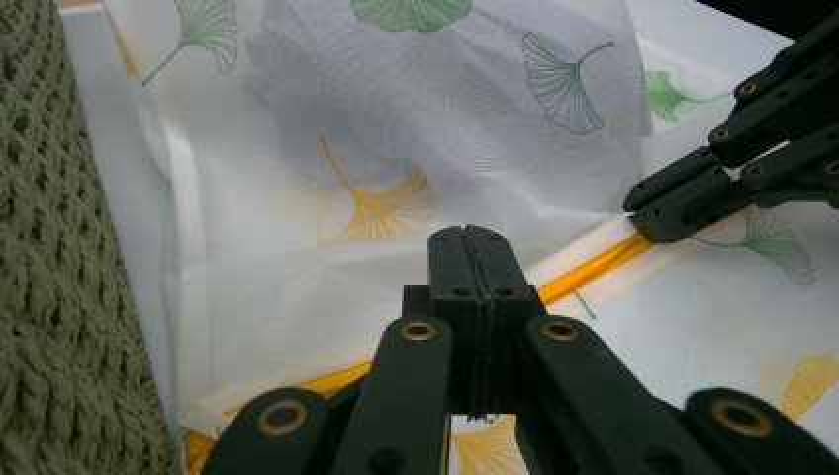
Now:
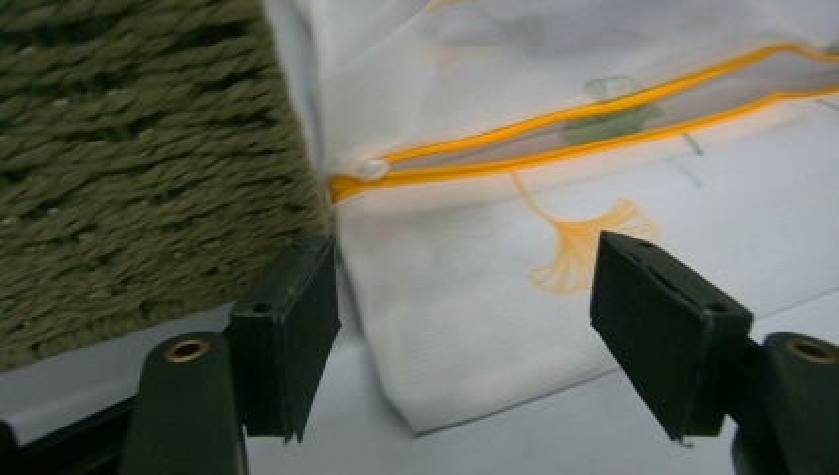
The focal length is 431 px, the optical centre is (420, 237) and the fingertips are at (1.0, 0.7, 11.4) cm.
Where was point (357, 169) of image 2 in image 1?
[215, 427]
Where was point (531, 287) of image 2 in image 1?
out of view
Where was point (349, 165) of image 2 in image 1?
[208, 419]
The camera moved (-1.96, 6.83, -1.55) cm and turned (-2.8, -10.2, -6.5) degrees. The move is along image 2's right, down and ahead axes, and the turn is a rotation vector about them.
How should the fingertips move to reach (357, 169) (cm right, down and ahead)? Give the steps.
Match in image 1: (215, 427)
Lens distortion: small
Without the rotation = (215, 427) rotated by (2.8, 10.2, 6.5) degrees = (288, 373)
Shift in y = 373 − 169 = 204 px
Pixels from centre = 373 − 237 = 136 px
Depth = (focal length × move down − pixels from centre × move ahead) / shift = (431 × 6.83 − 136 × (-1.55)) / 204 = (2943.73 − (-210.8)) / 204 = 3154.53 / 204 = 15.5 cm
Right of the camera = (x − centre x) × depth / focal length = (357 − 420) × 15.5 / 431 = -2.3 cm
Down from the camera = (y − centre y) × depth / focal length = (169 − 237) × 15.5 / 431 = -2.4 cm
From the fingertips = (right, down, depth) − fingertips = (-2.3, -2.4, 15.5) − (1.0, 0.7, 11.4) = (-3.3, -3.1, 4.1) cm
Between the fingers? no
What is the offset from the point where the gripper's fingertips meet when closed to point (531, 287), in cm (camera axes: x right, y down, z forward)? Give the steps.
Match in image 1: out of view, so can't triangulate
Estimated depth ≈ 13.8 cm
Right of the camera = (x − centre x) × depth / focal length = (531 − 420) × 13.8 / 431 = 3.6 cm
Down from the camera = (y − centre y) × depth / focal length = (287 − 237) × 13.8 / 431 = 1.6 cm
From the fingertips = (right, down, depth) − fingertips = (3.6, 1.6, 13.8) − (1.0, 0.7, 11.4) = (2.6, 0.9, 2.4) cm
Between the fingers? no
